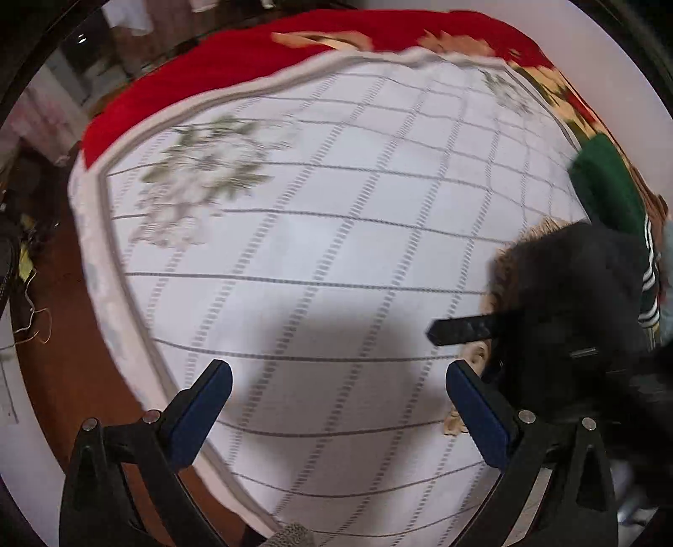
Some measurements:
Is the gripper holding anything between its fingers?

No, there is nothing held between the fingers.

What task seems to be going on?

Handling clothes or fabric on a bed

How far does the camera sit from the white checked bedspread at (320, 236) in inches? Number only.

8.1

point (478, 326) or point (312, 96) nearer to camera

point (478, 326)

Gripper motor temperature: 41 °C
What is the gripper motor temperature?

The gripper motor temperature is 41 °C.

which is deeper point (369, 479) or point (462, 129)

point (462, 129)

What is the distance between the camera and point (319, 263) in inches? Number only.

7.9

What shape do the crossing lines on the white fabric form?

Four-sided grid cells

